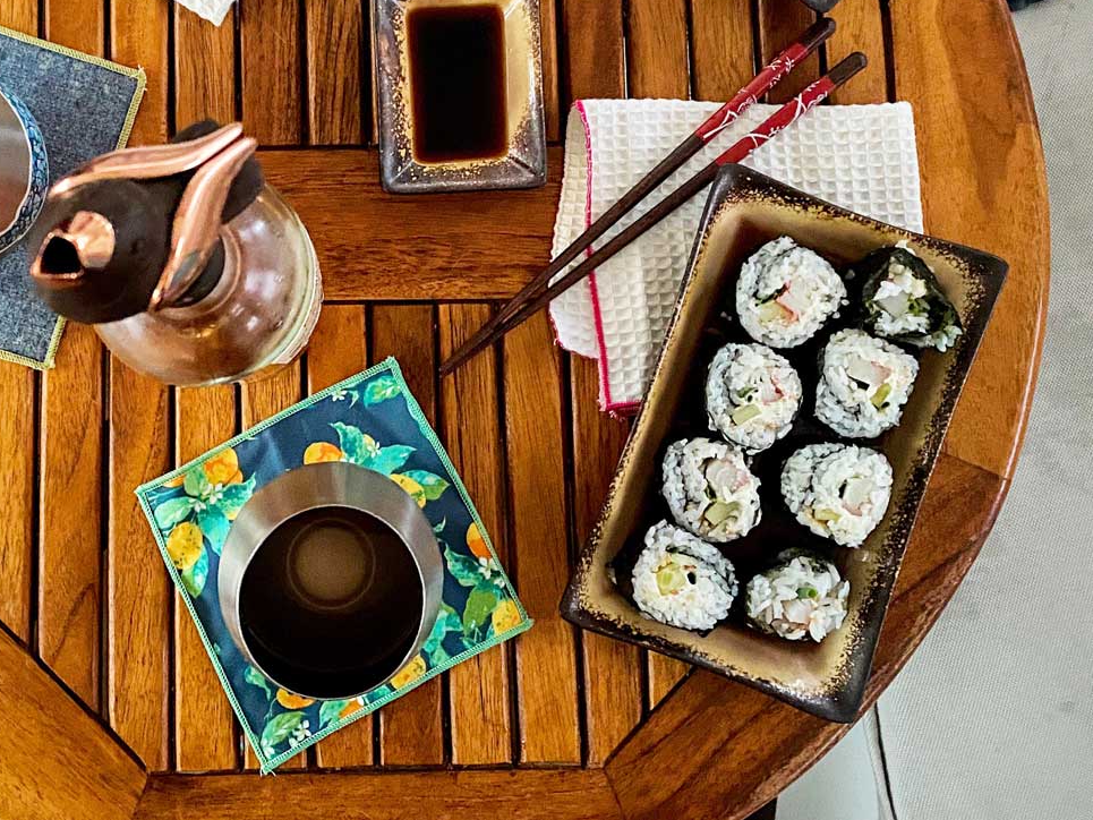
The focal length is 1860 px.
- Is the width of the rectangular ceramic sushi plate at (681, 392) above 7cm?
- Yes
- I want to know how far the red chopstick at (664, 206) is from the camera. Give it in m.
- 0.794m
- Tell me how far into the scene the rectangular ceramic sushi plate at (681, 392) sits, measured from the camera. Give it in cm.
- 78.5cm
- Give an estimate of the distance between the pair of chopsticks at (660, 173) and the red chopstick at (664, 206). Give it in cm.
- 1.4cm
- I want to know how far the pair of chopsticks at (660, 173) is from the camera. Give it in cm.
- 79.6cm
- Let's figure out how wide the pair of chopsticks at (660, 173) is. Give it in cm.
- 2.0cm
